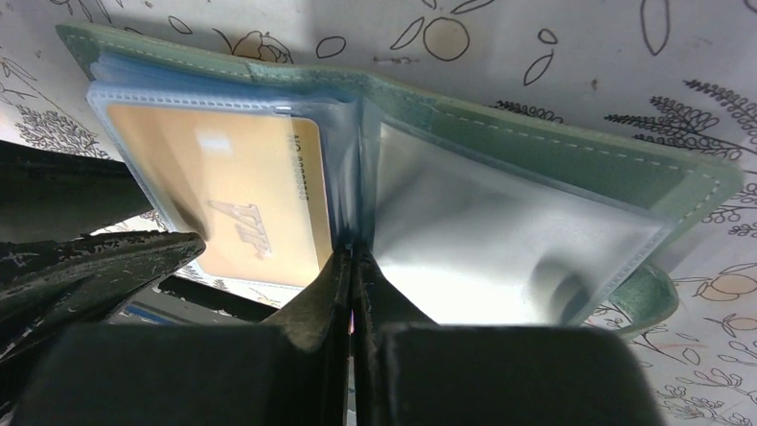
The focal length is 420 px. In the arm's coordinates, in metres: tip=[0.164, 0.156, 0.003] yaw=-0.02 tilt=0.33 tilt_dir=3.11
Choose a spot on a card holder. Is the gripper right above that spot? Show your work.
Card holder: at (676, 183)
Where the gripper would land: (355, 245)
Offset right in the picture: about 0.073 m
Offset up in the picture: about 0.062 m
Picture right, in the arm's axes = (cos(yaw), sin(yaw)) = (cos(-0.02), sin(-0.02)) = (1.000, -0.020)
Picture up, in the arm's axes = (-sin(yaw), cos(yaw)) = (0.020, 1.000)
Move = offset right * picture right + offset up * picture up = 0.073 * (1.000, -0.020) + 0.062 * (0.020, 1.000) = (0.074, 0.061) m
New position = tip + move = (0.164, 0.156) + (0.074, 0.061) = (0.238, 0.217) m
Length of the move = sqrt(0.074^2 + 0.061^2) = 0.096 m
Lined up (within 0.02 m)? 0.096 >= 0.02, so no
